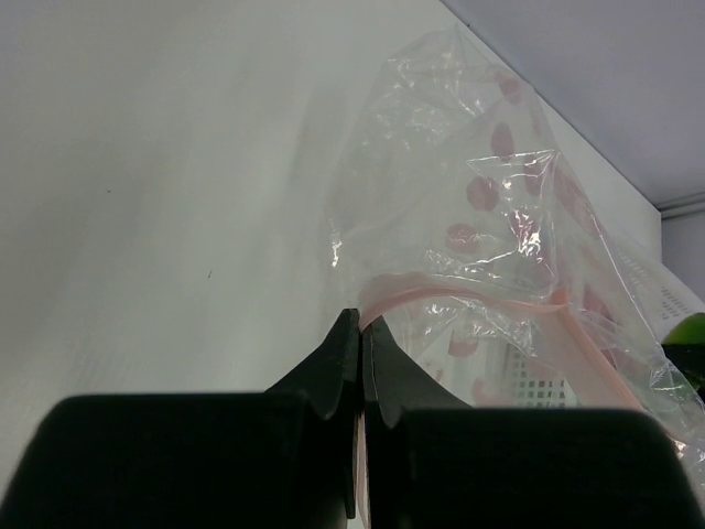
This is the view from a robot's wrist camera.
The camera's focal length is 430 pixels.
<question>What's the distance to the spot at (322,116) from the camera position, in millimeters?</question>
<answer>397 millimeters</answer>
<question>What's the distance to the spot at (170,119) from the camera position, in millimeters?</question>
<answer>316 millimeters</answer>
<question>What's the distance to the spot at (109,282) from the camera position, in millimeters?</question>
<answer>277 millimeters</answer>
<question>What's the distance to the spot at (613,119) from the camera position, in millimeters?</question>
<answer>670 millimeters</answer>
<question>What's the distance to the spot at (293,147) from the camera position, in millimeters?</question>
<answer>373 millimeters</answer>
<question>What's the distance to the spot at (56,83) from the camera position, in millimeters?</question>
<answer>279 millimeters</answer>
